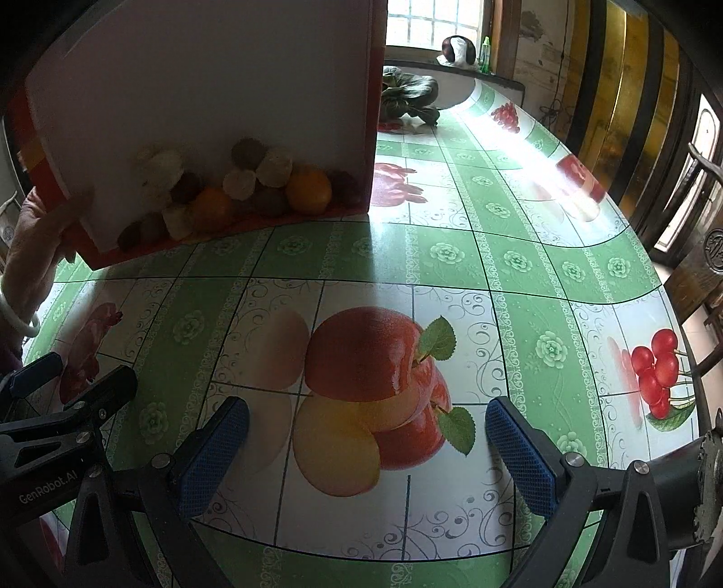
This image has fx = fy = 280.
**Question:** Does the camera see the spot at pixel x=509, y=250 from a shorter distance than the spot at pixel x=457, y=186?
[1] Yes
[2] No
**Answer:** [1] Yes

**Question:** Which is farther away in this picture, the spot at pixel x=392, y=121 or the spot at pixel x=416, y=458?
[1] the spot at pixel x=416, y=458
[2] the spot at pixel x=392, y=121
**Answer:** [2] the spot at pixel x=392, y=121

**Question:** Which is closer: the spot at pixel x=536, y=137, the spot at pixel x=477, y=230?
[1] the spot at pixel x=477, y=230
[2] the spot at pixel x=536, y=137
**Answer:** [1] the spot at pixel x=477, y=230

**Question:** What depth would a depth sensor at the camera report for the spot at pixel x=408, y=220?
[1] 19 cm
[2] 9 cm
[3] 93 cm
[4] 42 cm
**Answer:** [1] 19 cm

**Question:** Estimate the distance that separates the spot at pixel x=392, y=121 and the spot at pixel x=509, y=250.
[1] 24 cm
[2] 66 cm
[3] 47 cm
[4] 33 cm
**Answer:** [4] 33 cm

